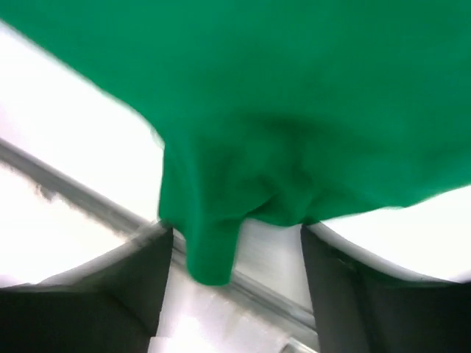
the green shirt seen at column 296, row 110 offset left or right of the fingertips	right: 36 mm
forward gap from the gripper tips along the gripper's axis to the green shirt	59 mm
